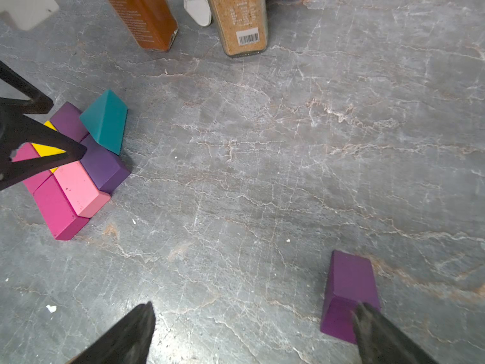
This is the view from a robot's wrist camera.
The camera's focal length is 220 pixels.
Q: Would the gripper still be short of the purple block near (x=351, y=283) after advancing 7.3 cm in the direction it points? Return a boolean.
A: false
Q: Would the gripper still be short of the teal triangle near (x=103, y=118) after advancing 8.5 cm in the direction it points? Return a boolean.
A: true
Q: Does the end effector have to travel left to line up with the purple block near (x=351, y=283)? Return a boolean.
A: false
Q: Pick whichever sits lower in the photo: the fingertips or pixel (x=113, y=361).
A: pixel (x=113, y=361)
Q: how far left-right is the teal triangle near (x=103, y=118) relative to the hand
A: left by 15.4 cm
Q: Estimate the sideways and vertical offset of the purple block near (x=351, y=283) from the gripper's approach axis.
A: right by 6.6 cm / down by 3.2 cm
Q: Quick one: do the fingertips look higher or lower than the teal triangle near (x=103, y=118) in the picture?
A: lower
